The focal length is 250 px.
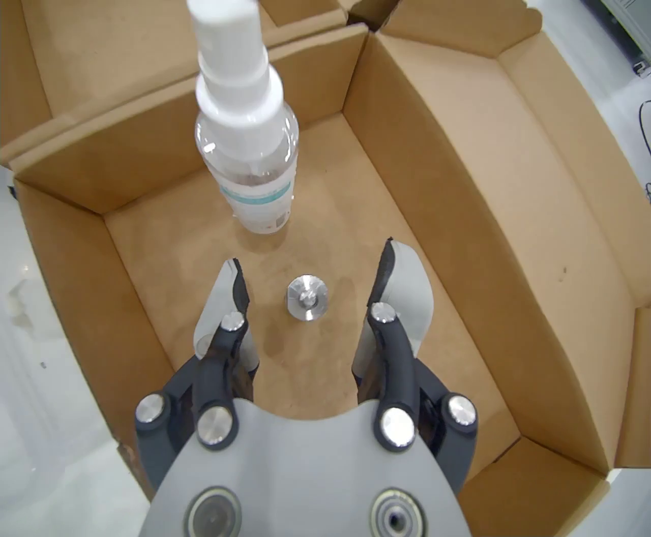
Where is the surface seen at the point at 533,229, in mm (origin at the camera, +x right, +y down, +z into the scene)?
(141, -18, 147)

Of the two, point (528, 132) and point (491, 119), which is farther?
point (528, 132)

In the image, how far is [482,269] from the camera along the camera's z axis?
0.506 feet

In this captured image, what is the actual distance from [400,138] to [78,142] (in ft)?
0.61

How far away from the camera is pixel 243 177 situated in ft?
0.31

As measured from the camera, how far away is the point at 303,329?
0.17 m

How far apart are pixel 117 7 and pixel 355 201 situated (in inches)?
10.94

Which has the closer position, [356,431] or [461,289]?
[356,431]

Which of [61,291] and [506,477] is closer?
[61,291]

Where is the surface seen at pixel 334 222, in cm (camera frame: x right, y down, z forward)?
(1.5, -2.7, 19.0)

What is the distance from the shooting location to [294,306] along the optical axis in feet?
0.56

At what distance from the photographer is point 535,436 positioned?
16.7 centimetres

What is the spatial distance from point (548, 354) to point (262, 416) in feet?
0.57

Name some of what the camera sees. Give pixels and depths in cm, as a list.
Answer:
- spray bottle [246, 153]: 8.4 cm
- cardboard box [482, 203]: 13.5 cm

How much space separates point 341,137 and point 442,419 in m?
0.20

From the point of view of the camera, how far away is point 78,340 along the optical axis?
0.337 ft

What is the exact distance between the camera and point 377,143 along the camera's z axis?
0.18 meters

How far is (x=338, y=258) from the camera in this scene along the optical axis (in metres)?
0.19
